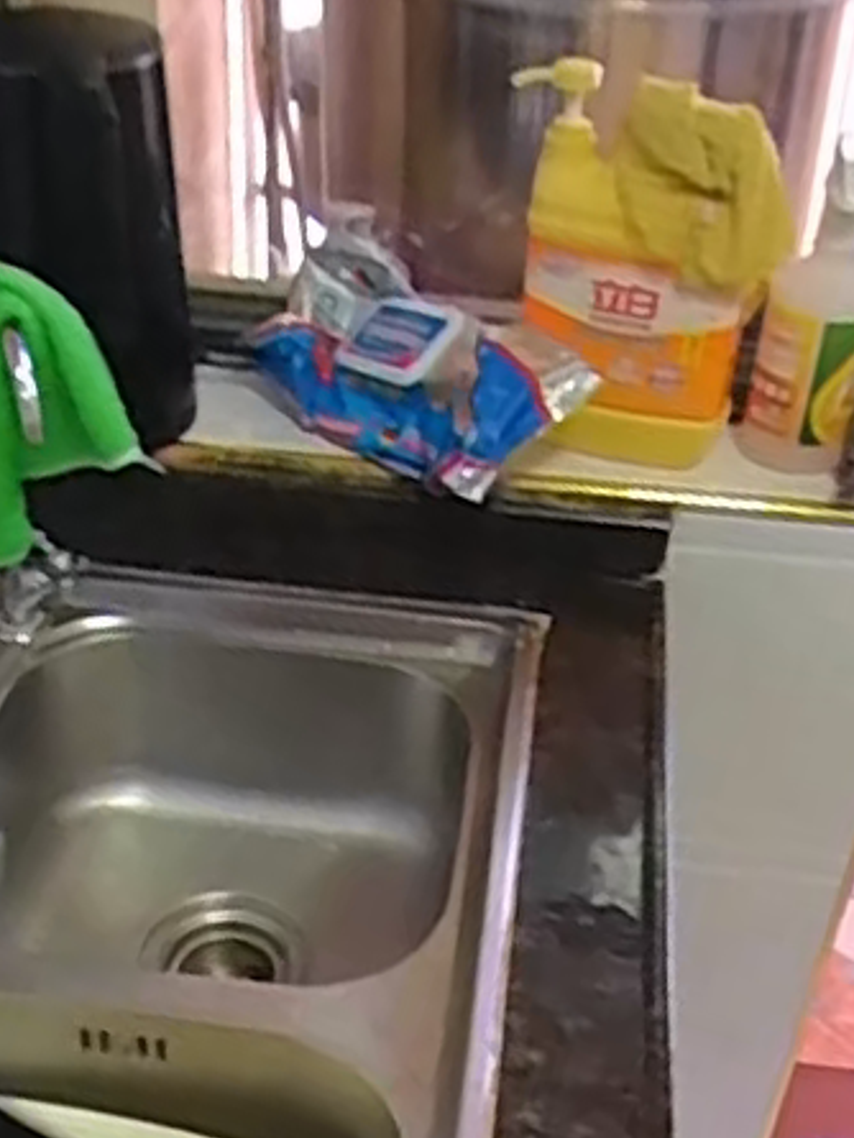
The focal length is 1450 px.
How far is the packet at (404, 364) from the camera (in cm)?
102.5
